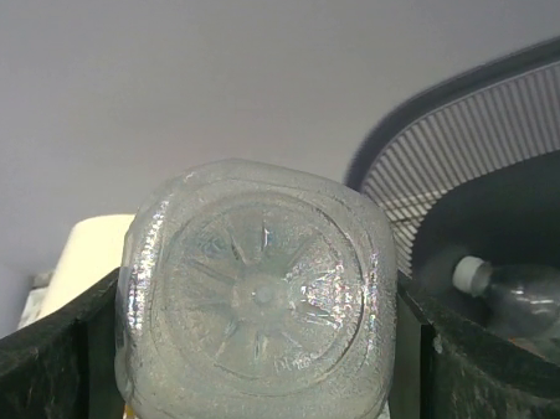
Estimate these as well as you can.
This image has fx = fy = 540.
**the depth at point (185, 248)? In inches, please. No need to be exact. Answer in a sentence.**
Point (185, 248) sits 5in from the camera.

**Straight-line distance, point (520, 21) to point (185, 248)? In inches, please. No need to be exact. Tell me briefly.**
Straight-line distance, point (520, 21) to point (185, 248): 17in.

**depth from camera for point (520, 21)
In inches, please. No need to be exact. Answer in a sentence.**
The camera sees point (520, 21) at a depth of 17in.

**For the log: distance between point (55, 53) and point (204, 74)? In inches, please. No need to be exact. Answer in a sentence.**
The real-world distance between point (55, 53) and point (204, 74) is approximately 6in.

